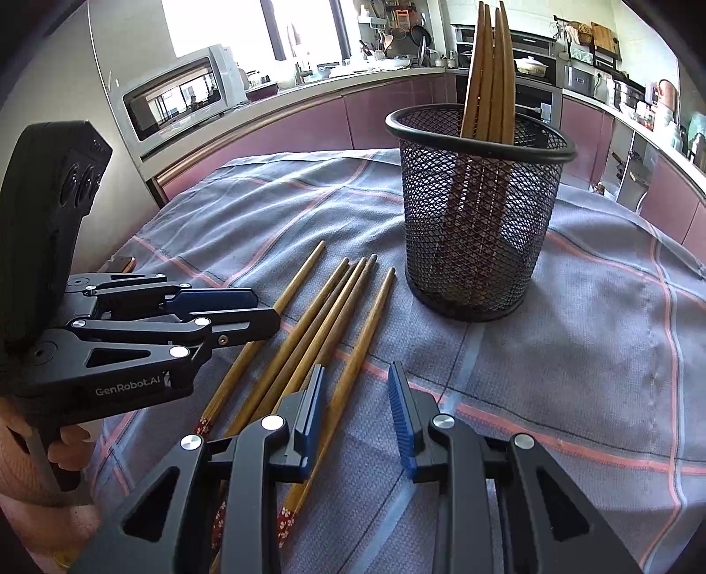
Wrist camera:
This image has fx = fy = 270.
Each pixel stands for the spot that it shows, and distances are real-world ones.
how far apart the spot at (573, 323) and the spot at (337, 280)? Around 15.4 cm
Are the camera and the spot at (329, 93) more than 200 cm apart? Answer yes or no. No
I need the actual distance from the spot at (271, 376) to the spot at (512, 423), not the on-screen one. Around 12.3 cm
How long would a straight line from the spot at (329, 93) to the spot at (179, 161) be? Around 58.5 cm
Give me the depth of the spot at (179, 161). Around 45.4 cm
